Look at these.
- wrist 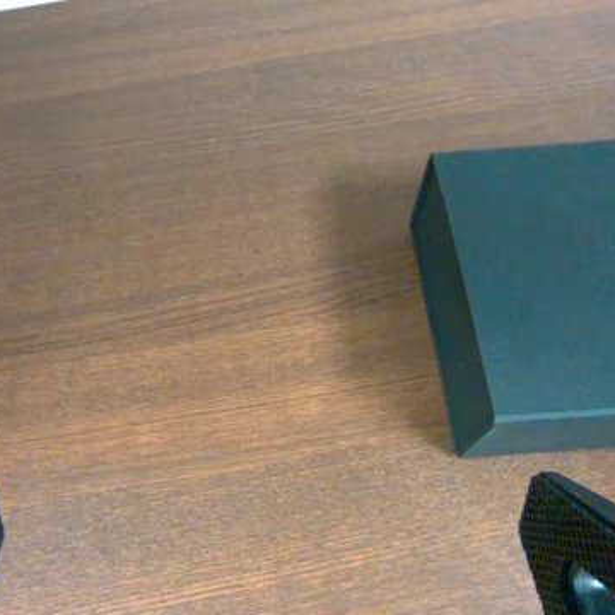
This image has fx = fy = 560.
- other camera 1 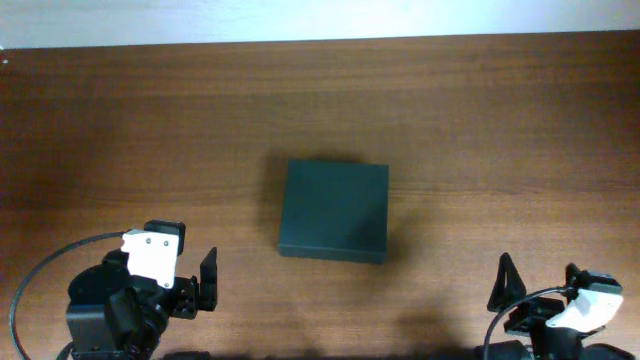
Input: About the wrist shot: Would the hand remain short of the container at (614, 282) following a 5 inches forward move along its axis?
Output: Yep
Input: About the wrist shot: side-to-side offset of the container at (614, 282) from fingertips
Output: Right 7.9 inches
